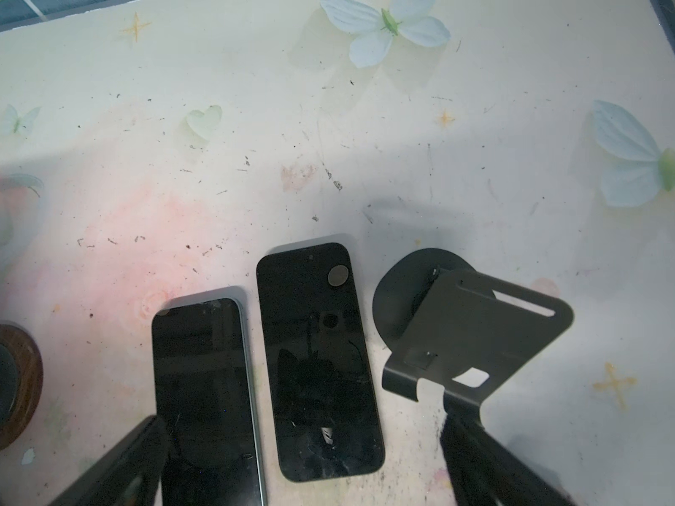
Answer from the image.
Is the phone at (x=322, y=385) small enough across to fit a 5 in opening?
Yep.
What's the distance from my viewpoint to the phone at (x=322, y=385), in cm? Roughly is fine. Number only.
20
